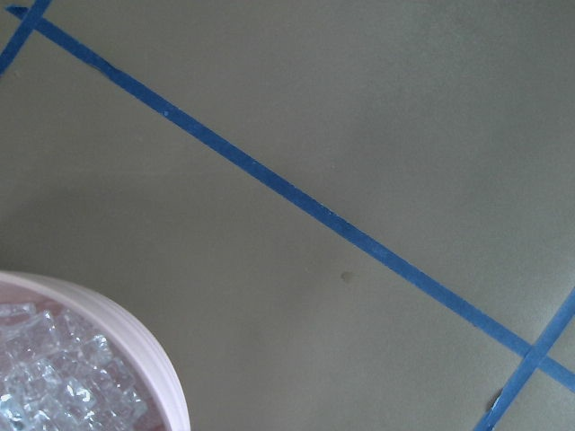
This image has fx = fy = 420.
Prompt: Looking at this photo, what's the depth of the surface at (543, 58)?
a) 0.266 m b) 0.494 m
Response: a)

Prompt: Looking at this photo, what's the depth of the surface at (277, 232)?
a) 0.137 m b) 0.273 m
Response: b)

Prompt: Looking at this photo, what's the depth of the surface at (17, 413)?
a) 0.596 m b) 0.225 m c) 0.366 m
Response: b)

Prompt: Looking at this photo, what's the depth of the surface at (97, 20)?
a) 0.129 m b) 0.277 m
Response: b)

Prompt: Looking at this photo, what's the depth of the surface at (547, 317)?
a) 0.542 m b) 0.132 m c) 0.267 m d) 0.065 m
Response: c)

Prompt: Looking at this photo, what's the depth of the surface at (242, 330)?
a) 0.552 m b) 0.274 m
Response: b)

